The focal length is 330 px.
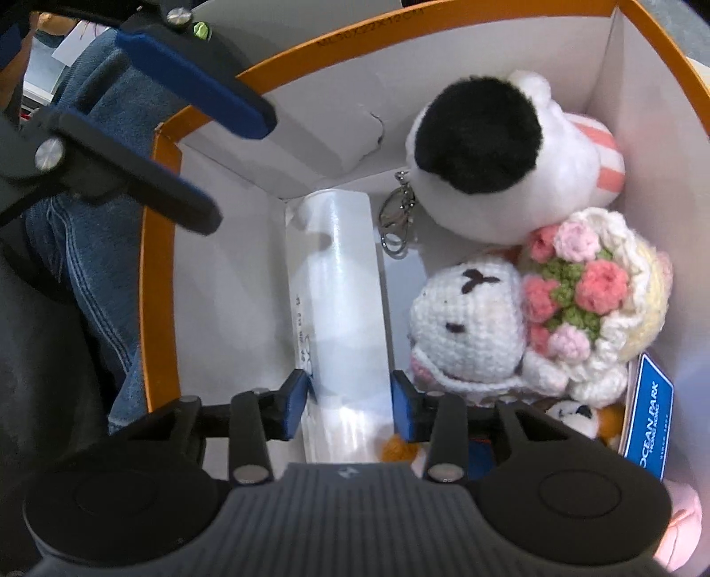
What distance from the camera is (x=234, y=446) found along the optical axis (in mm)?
66

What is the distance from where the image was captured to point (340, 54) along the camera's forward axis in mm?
105

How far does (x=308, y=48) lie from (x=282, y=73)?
0.02 meters

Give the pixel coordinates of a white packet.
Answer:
[337, 302]

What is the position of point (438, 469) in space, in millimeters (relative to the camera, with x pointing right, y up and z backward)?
(18, -34, -59)

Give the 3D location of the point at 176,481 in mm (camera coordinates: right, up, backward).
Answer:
(-32, -34, -50)

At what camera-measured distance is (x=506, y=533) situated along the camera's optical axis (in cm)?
3.9

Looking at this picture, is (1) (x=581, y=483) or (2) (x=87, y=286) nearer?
(1) (x=581, y=483)

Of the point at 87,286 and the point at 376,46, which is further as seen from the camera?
the point at 87,286

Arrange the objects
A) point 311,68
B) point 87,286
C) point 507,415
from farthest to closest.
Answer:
1. point 87,286
2. point 311,68
3. point 507,415

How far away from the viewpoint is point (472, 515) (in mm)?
44

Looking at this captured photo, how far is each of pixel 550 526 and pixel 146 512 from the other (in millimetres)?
69

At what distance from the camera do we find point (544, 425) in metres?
0.07

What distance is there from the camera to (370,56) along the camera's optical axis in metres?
0.11

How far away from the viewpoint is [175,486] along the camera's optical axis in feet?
0.16

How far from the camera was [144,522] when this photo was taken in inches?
1.53

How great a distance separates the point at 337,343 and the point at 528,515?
0.10 meters

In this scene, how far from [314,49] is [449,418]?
13.6 cm
